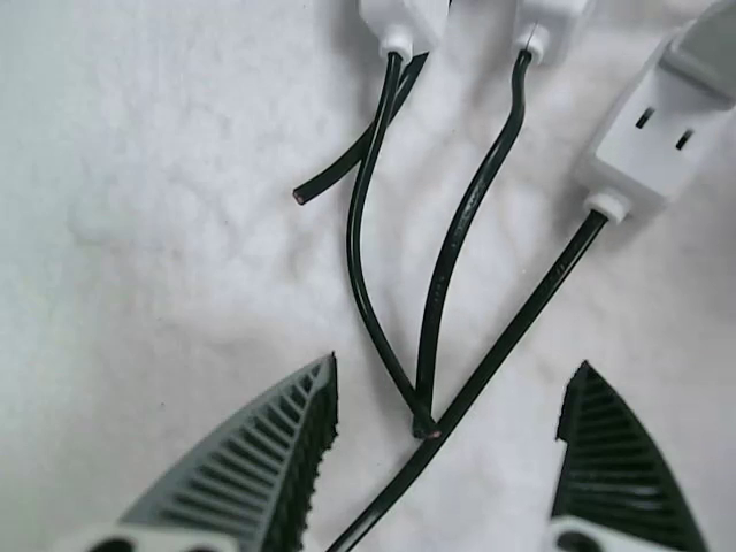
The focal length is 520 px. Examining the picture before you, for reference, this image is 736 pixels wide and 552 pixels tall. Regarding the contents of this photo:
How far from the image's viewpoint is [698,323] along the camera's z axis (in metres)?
0.143

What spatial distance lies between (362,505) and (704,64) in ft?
0.468

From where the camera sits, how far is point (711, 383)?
5.54 inches

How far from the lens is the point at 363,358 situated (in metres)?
0.156

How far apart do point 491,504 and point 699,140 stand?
10.9cm

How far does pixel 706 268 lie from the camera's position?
144 millimetres

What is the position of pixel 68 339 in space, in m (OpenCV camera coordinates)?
(-0.094, 0.023, 0.172)

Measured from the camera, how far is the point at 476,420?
0.487 feet

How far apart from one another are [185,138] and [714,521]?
191mm

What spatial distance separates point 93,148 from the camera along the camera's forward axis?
7.07 inches

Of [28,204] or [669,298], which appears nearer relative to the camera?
[669,298]

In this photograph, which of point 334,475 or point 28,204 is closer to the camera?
point 334,475

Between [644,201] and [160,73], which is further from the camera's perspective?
[160,73]

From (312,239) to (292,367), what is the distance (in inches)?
1.56

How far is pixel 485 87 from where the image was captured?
0.160 m

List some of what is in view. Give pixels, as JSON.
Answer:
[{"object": "mid-table cords", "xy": [459, 231]}]

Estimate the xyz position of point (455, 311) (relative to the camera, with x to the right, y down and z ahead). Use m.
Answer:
(0.029, 0.012, 0.153)

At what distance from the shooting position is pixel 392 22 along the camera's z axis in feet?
0.491
